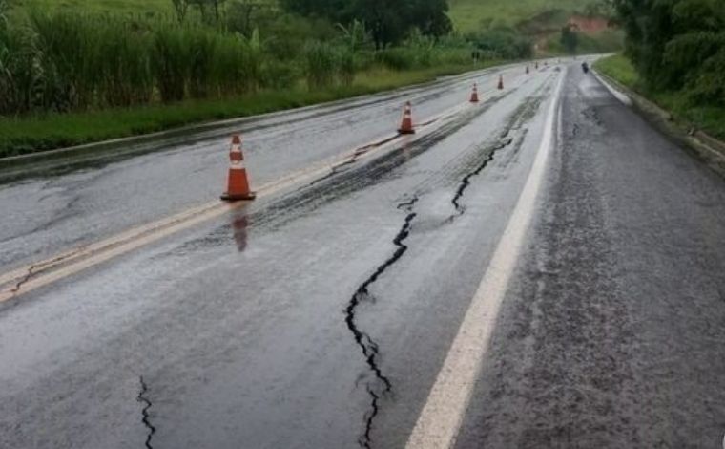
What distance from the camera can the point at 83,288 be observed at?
5770mm

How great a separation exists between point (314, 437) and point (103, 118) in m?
16.1

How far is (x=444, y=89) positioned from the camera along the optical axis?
37.7 meters

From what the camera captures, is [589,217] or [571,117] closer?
[589,217]

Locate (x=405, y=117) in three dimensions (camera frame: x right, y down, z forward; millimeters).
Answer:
(920, -2254, 17531)

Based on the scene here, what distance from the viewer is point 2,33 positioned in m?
16.4

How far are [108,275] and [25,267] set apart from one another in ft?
2.49

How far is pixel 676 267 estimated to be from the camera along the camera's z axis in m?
6.39

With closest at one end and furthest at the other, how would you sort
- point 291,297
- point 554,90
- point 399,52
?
1. point 291,297
2. point 554,90
3. point 399,52

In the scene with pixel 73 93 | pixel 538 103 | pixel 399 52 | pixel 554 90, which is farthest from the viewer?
pixel 399 52

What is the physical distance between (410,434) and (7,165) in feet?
37.0

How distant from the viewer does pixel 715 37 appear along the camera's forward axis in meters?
20.2

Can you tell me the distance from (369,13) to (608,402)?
6706 cm

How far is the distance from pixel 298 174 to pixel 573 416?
312 inches

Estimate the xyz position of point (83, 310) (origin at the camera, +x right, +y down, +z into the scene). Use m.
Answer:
(-1.78, 0.55, 5.27)

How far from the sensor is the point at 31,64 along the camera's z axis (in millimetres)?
16766

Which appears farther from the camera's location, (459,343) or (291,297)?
(291,297)

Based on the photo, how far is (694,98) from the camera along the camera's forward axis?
20.8m

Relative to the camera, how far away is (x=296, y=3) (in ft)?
232

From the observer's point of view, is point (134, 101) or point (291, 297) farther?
point (134, 101)

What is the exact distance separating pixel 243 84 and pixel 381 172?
16312mm

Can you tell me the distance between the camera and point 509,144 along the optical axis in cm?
1509

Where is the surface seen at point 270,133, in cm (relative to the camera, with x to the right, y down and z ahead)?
(-199, -197, 1786)
